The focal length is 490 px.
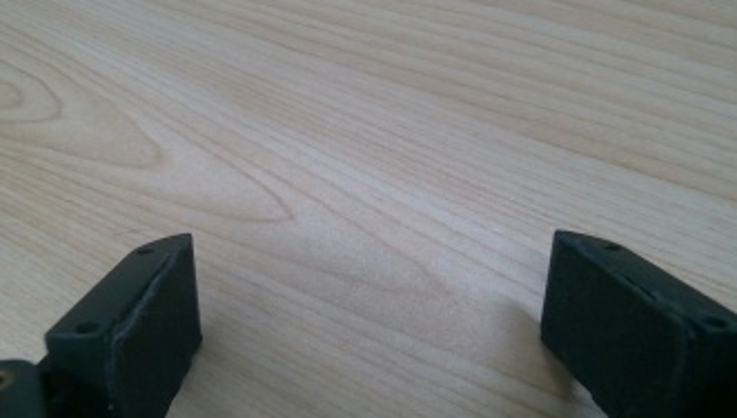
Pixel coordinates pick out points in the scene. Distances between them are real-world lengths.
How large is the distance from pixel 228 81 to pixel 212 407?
3.69 inches

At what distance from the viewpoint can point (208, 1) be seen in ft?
0.542

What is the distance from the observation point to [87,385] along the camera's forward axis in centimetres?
5.7

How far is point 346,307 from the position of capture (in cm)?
10.9

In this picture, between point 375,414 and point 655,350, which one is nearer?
point 655,350

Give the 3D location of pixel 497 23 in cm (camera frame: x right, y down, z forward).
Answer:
(4.2, -6.1, 16.6)

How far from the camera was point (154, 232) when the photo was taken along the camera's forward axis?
11.5cm

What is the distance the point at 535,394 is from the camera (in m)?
0.102

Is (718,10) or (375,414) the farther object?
(718,10)

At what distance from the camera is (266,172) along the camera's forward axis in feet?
0.415

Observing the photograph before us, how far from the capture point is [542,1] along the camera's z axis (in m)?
0.174

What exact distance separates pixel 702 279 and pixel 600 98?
0.058 m

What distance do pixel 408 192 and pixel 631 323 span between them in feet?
0.213

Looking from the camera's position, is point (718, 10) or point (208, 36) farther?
point (718, 10)

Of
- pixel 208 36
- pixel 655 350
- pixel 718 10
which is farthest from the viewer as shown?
pixel 718 10

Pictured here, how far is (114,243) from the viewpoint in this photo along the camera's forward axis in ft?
0.369

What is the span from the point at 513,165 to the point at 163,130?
0.097 m

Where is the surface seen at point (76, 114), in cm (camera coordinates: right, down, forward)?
(-8.4, -2.7, 13.3)

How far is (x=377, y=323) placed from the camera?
0.108m

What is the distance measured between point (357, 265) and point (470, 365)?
0.110ft

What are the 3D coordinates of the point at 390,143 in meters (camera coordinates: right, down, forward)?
(0.006, -0.018, 0.135)

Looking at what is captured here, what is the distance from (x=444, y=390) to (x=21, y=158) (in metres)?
0.123

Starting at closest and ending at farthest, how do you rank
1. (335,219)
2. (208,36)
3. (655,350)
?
(655,350), (335,219), (208,36)
